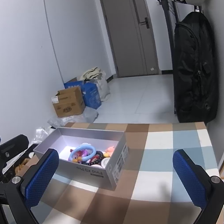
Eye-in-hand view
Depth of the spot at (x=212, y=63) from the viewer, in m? 0.336 m
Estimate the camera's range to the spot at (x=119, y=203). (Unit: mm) 183 mm
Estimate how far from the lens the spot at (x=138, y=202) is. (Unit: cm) 17.8 cm
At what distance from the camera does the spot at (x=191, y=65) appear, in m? 0.366 m
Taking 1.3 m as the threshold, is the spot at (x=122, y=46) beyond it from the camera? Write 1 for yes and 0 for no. 1
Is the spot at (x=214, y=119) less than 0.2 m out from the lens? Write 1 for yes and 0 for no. 0
